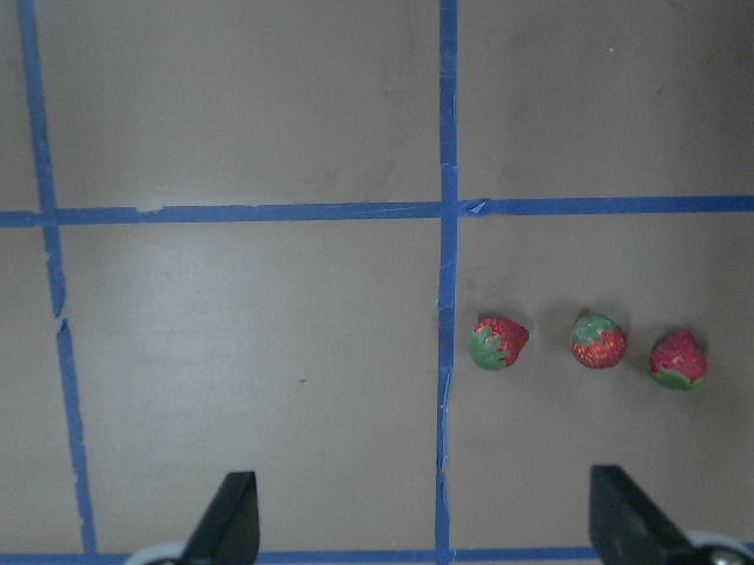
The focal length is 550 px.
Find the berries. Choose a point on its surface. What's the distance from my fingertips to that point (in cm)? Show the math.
Where the fingertips would meet: at (420, 480), depth ≈ 16.0 cm
Berries: at (599, 341), depth ≈ 31.9 cm
Forward = object depth - fingertip depth = 31.9 - 16.0 = 15.9 cm
Right of the fingertips ≈ 11.6 cm
Down from the fingertips ≈ -2.4 cm
Total distance = sqrt(forward^2 + right^2 + down^2) = sqrt(15.9^2 + 11.6^2 + (-2.4)^2) = 19.8 cm
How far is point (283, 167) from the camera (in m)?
0.326
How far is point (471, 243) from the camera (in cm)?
33.5
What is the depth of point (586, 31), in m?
0.310
